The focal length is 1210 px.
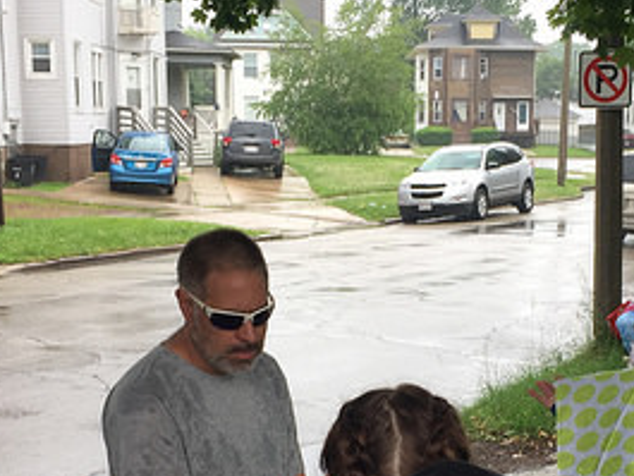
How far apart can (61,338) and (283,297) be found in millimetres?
4000

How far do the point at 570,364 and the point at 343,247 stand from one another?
1400cm

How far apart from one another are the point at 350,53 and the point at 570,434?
173ft

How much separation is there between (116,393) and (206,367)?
0.25m

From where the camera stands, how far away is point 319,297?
56.1ft

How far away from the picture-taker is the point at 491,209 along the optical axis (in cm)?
3315

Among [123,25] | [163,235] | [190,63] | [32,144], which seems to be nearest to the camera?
[163,235]

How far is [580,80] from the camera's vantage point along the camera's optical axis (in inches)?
410

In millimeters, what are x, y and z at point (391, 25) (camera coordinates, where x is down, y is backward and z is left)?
(-9621, -56171, -3417)

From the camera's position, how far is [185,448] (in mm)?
3174

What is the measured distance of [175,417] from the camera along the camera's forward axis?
3.18 metres

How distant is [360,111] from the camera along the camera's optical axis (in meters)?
55.5

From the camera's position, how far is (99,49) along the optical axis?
4039cm

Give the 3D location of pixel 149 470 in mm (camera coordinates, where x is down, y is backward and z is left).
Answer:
(600, -3110, 433)

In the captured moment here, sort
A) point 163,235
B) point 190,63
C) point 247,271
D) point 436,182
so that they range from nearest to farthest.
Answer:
point 247,271, point 163,235, point 436,182, point 190,63

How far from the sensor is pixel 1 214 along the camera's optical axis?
23263 millimetres

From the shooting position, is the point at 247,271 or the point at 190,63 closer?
the point at 247,271

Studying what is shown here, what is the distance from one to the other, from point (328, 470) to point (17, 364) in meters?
10.5

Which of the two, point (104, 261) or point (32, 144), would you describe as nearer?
point (104, 261)

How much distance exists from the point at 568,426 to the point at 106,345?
1137 cm

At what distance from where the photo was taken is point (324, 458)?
2356 mm

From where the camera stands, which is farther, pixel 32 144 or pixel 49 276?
pixel 32 144

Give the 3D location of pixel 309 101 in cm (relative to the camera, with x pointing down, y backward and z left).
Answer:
(-611, -5578, 29)
